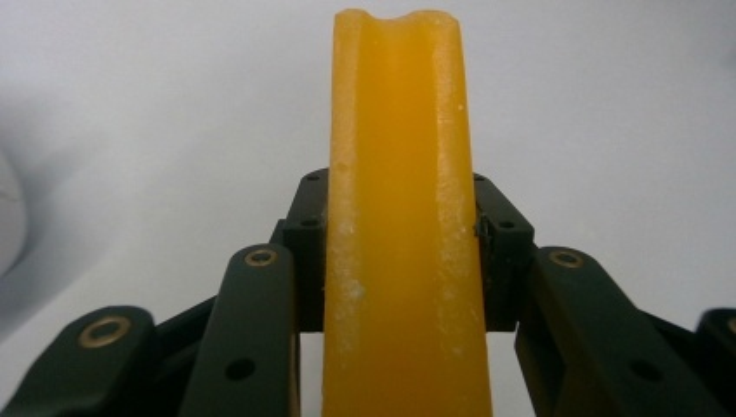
What is the depth value of pixel (297, 39)? Spell it out. Answer: Nine inches.
what is distance between pixel (285, 105) and pixel (262, 223)
Spell it out. Answer: Three inches.
Camera-to-pixel (313, 193) range? Spell it out. Answer: Four inches.
Quick one: pixel (285, 105) or pixel (230, 275), which is farther out from the camera? Answer: Pixel (285, 105).
Say the depth of pixel (106, 134). Spell it out. Answer: Eight inches.
